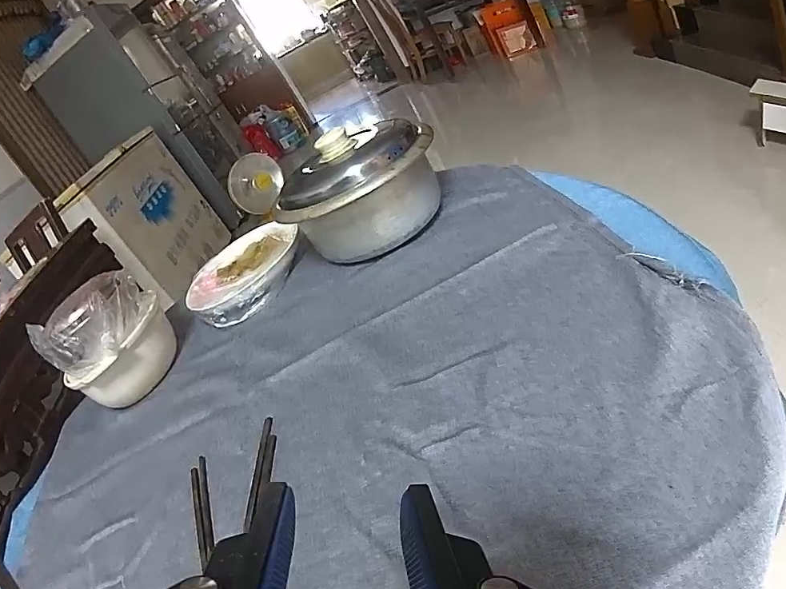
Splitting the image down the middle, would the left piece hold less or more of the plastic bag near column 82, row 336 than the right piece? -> More.
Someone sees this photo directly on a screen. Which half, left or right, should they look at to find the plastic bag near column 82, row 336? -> Left.
